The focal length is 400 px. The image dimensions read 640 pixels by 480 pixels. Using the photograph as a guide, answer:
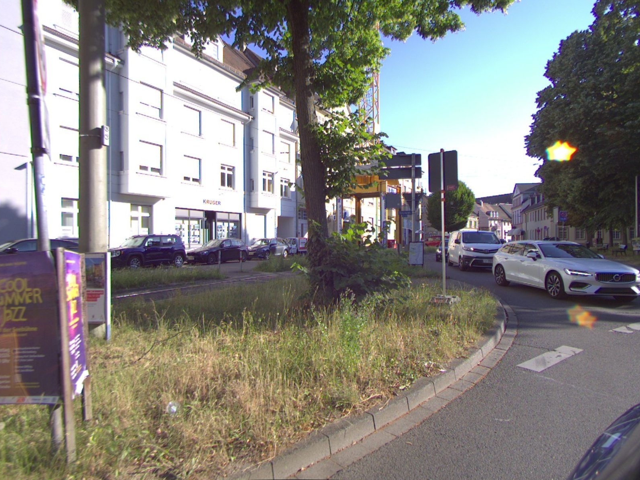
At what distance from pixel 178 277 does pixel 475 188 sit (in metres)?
67.3

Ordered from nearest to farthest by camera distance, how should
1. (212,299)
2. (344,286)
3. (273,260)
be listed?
(344,286) → (212,299) → (273,260)

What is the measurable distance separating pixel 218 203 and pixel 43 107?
87.2 ft

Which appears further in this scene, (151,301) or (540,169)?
(540,169)

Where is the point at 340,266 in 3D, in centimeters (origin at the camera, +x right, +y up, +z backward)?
(34, -44, -686)

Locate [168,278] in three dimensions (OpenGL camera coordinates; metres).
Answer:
(-4.77, -1.15, -12.23)

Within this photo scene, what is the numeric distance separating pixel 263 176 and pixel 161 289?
71.8 feet

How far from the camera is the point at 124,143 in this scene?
20.9 metres

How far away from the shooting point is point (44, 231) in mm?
17734

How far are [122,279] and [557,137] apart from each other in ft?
76.8

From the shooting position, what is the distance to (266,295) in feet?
29.0

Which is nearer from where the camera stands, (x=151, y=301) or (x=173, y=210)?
(x=151, y=301)

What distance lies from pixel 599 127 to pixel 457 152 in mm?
17033

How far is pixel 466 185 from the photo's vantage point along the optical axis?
72710 mm

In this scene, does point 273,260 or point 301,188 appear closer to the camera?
point 301,188

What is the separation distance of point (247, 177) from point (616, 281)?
25.7m

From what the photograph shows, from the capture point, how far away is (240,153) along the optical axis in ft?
99.7

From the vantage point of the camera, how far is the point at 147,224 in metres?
23.5

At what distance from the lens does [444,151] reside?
7800mm

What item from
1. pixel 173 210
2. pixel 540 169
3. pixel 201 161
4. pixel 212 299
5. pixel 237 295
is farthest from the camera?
pixel 540 169

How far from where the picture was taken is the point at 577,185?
33.7 metres

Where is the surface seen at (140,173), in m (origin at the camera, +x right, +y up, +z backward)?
(-9.96, 3.58, -21.42)

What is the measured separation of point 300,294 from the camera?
7289mm
